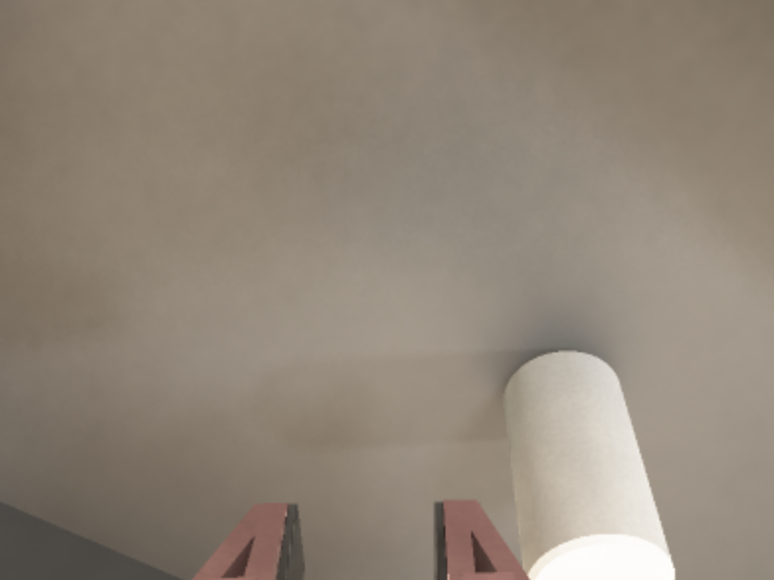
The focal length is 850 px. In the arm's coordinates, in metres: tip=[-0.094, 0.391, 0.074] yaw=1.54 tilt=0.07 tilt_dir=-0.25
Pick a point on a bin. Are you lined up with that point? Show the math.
Bin: pixel (357, 256)
Where the gripper would land: (383, 295)
Error right in the image ~ -0.004 m
Error up in the image ~ 0.007 m
Image right, in the arm's axes = (cos(yaw), sin(yaw)) = (cos(1.54), sin(1.54)) = (0.031, 1.000)
Image up, in the arm's axes = (-sin(yaw), cos(yaw)) = (-1.000, 0.031)
Move = error right * image right + error up * image up = -0.004 * (0.031, 1.000) + 0.007 * (-1.000, 0.031) = (-0.007, -0.004) m
New position = tip + move = (-0.094, 0.391) + (-0.007, -0.004) = (-0.101, 0.387) m
Distance to move = sqrt((-0.007)**2 + (-0.004)**2) = 0.008 m
Lined up (within 0.02 m)? 0.008 < 0.02, so yes
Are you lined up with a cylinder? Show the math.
Cylinder: pixel (582, 493)
Where the gripper would land: (383, 295)
Error right in the image ~ 0.028 m
Error up in the image ~ -0.011 m
Image right, in the arm's axes = (cos(yaw), sin(yaw)) = (cos(1.54), sin(1.54)) = (0.031, 1.000)
Image up, in the arm's axes = (-sin(yaw), cos(yaw)) = (-1.000, 0.031)
Move = error right * image right + error up * image up = 0.028 * (0.031, 1.000) + (-0.011) * (-1.000, 0.031) = (0.012, 0.028) m
New position = tip + move = (-0.094, 0.391) + (0.012, 0.028) = (-0.082, 0.419) m
Distance to move = sqrt(0.012**2 + 0.028**2) = 0.030 m
Lined up (within 0.02 m)? 0.030 >= 0.02, so no
